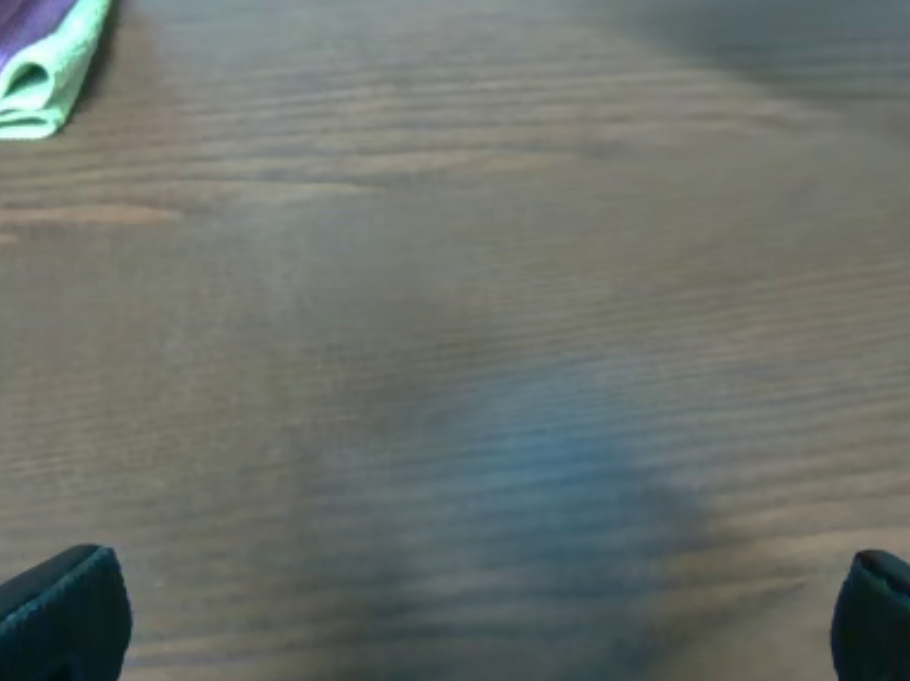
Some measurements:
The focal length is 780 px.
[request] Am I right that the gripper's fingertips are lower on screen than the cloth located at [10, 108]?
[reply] yes
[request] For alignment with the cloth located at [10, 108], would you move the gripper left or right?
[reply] left
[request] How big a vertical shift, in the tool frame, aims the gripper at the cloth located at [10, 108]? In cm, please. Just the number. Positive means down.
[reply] -1.0
